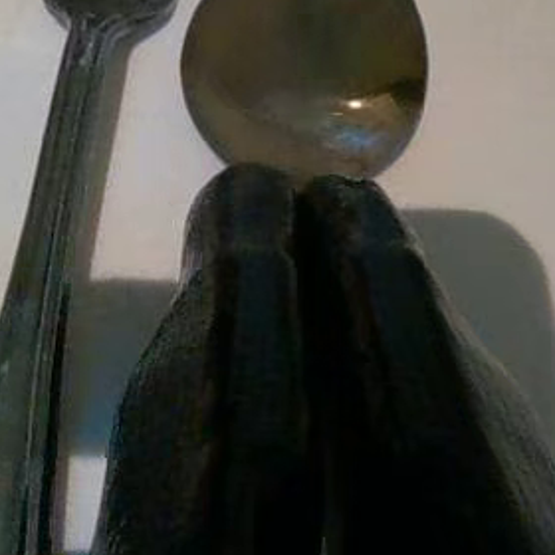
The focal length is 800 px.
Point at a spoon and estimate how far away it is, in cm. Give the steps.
Pixel: (308, 44)
Opposite edges: (183, 46), (427, 46)
Size in pixels = 427 - 183 = 244 px
True size ~ 4.2 cm
Depth = focal length * true size / size in pixels = 800 * 4.2 / 244 = 13.8 cm
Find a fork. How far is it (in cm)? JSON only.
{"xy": [84, 76], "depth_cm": 13.2}
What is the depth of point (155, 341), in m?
0.083
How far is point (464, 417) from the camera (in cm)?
6.2
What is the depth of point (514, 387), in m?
0.073
